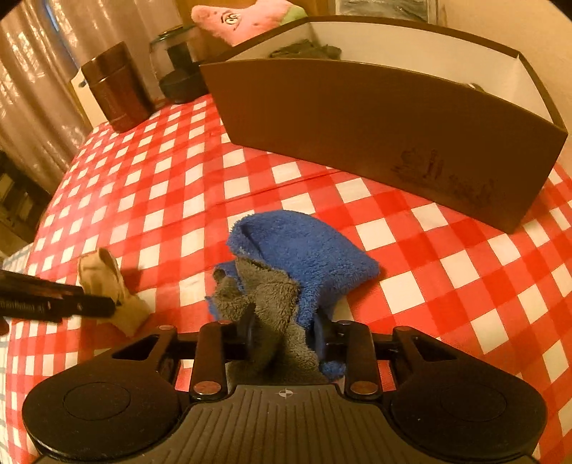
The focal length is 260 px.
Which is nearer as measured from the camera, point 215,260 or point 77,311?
point 77,311

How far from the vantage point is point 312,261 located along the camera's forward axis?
14.2cm

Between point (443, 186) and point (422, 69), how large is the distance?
24.8 cm

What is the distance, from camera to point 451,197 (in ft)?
0.646

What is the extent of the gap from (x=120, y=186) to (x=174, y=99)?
23.9 cm

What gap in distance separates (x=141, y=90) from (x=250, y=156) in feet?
1.207

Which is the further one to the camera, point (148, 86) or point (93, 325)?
point (148, 86)

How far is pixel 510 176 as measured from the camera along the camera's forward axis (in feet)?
0.462

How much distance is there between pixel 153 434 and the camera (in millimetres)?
38

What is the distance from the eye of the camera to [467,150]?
0.153 m

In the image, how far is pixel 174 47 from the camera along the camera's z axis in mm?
366

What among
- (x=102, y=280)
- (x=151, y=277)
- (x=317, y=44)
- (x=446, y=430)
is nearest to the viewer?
(x=446, y=430)

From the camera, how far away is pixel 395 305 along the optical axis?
17.6 cm

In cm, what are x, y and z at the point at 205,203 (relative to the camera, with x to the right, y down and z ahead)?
(-8.7, -4.6, 27.6)

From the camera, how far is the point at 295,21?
11.99 inches

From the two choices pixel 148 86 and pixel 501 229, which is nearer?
pixel 501 229

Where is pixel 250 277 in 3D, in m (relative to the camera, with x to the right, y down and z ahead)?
(-0.019, 0.017, 0.144)

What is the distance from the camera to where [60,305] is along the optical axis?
13.3 cm

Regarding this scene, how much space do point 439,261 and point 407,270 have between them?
0.029 m

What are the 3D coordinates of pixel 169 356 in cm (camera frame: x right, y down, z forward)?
(-3.7, 3.5, 7.4)

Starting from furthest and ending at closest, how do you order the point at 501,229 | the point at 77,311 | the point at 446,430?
the point at 501,229, the point at 77,311, the point at 446,430

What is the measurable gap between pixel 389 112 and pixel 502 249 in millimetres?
149

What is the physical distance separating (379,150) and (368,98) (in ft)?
0.163
